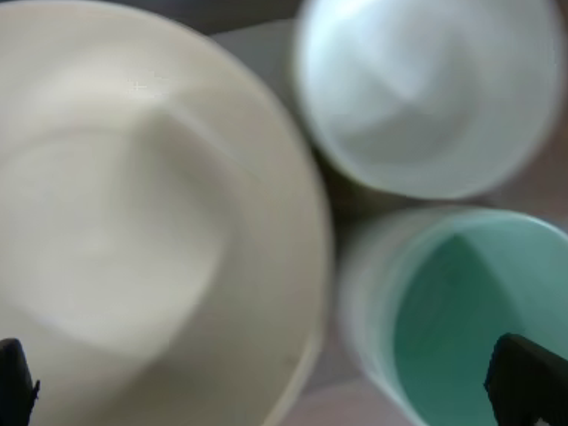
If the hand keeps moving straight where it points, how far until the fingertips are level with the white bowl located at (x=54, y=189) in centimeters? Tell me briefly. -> 13.4 centimeters ahead.
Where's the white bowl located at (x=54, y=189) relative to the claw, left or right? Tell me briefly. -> Looks like left.
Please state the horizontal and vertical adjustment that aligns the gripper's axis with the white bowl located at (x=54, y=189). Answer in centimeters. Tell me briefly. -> Shift 10.0 centimeters to the left and 2.7 centimeters down.
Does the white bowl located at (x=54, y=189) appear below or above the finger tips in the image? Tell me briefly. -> The white bowl located at (x=54, y=189) appears above the finger tips in the image.
